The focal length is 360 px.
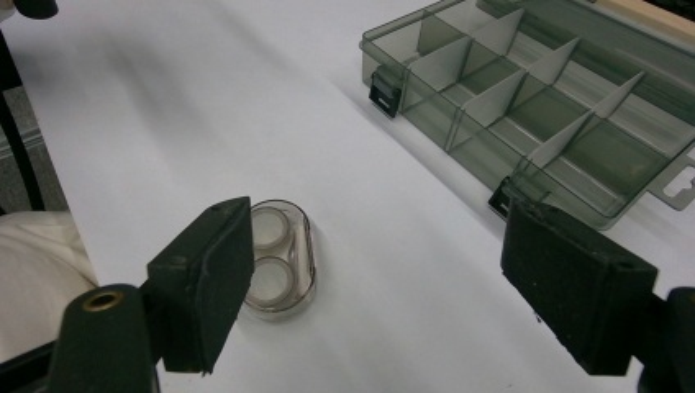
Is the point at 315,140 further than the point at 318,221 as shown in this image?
Yes

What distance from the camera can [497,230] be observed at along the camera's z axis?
0.216 metres

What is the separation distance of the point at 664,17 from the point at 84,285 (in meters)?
0.541

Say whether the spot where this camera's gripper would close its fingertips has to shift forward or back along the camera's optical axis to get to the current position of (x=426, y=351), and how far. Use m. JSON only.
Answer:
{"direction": "forward", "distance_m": 0.064}

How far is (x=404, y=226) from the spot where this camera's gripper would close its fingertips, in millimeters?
108

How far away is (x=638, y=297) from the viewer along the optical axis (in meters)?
0.062

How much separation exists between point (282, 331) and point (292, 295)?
0.022 metres

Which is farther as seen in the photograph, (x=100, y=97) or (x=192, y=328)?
(x=100, y=97)

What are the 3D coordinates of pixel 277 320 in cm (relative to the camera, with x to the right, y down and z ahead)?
(-3.6, 6.4, 18.4)

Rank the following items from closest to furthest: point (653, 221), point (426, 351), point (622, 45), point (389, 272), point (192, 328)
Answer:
point (192, 328) < point (426, 351) < point (389, 272) < point (653, 221) < point (622, 45)

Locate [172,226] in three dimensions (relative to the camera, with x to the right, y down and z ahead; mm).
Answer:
(-105, 19, 214)

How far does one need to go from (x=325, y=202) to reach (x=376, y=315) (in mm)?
76

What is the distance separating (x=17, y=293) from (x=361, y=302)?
18.9 centimetres

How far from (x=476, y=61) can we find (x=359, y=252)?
17.3cm

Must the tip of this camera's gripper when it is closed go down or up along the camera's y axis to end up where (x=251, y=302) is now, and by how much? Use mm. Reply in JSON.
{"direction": "down", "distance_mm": 45}

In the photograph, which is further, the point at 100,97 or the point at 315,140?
the point at 100,97

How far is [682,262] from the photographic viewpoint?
0.673ft

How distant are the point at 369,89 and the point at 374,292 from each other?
0.548 ft

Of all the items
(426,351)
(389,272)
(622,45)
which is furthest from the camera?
(622,45)

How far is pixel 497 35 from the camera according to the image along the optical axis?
0.284 m

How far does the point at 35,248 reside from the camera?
9.55 inches

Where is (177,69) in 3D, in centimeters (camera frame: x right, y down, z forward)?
(-14.3, -10.7, 29.9)

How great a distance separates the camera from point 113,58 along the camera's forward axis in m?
0.307

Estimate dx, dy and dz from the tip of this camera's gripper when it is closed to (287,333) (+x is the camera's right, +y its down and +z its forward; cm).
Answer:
(-3.9, 6.3, 6.8)

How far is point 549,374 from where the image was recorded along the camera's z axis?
0.171 m

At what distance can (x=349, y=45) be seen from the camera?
0.321m

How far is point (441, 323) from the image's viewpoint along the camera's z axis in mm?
184
